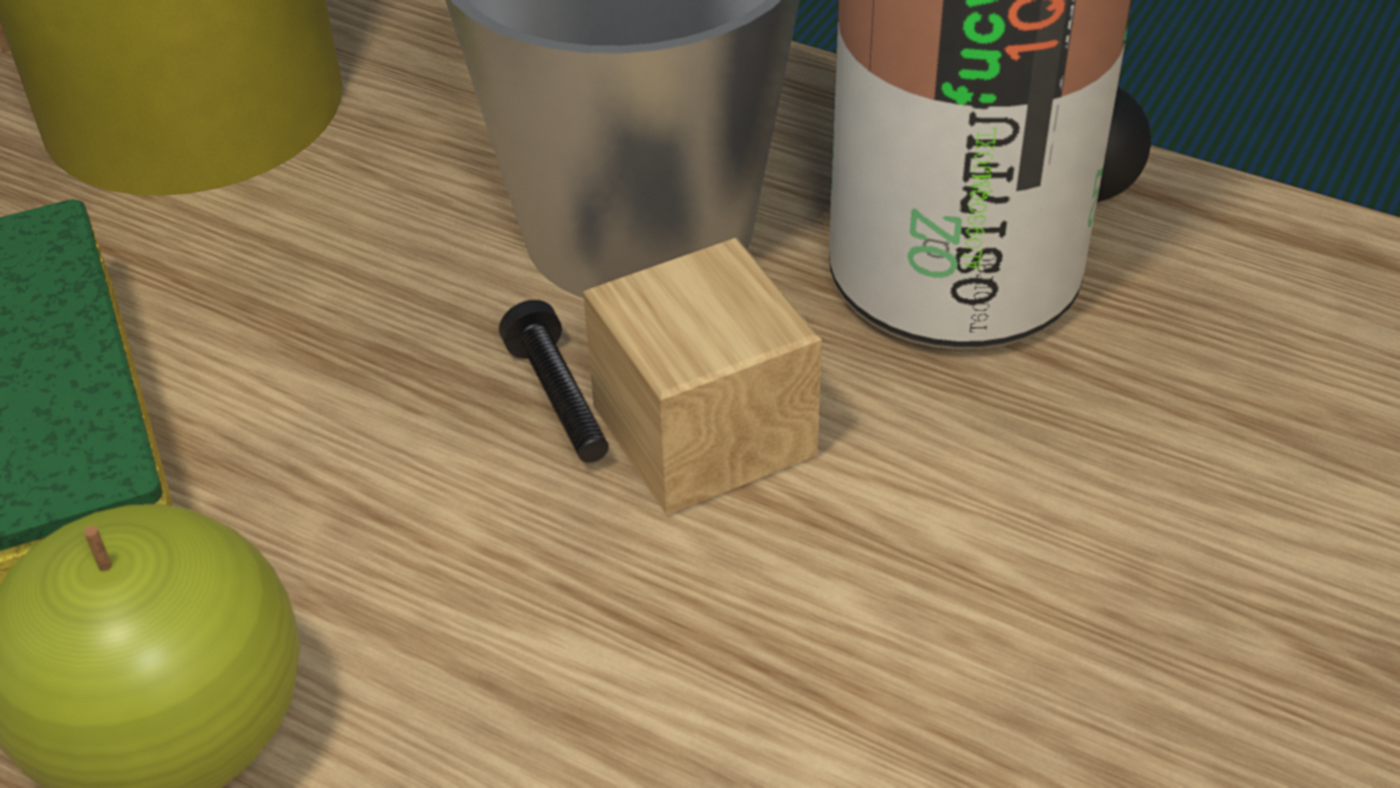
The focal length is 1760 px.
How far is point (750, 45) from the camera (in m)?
0.401
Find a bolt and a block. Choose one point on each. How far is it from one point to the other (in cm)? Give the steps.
Bolt: at (538, 345), depth ≈ 43.2 cm
Block: at (703, 373), depth ≈ 38.2 cm
Difference in the image plane ≈ 4.1 cm
Depth difference = 43.2 − 38.2 = 5.0 cm
Straight-line distance = √(difference in the image plane² + depth difference²) = √(4.1² + 5.0²) = 6.5 cm
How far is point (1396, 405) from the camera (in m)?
0.427
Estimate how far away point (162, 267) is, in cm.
47.3
